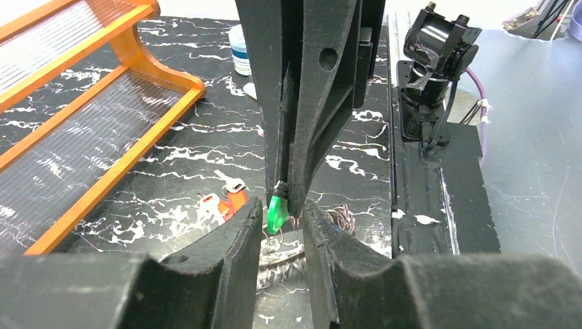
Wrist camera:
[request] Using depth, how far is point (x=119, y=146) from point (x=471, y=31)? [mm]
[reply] Roughly 524 mm
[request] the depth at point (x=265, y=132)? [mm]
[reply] Roughly 146 mm
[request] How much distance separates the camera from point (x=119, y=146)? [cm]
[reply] Roughly 45.9 cm
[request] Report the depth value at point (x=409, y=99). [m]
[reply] Roughly 0.483 m
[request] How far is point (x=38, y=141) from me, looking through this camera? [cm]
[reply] Roughly 45.4 cm
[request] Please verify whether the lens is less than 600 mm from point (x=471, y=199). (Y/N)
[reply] Y
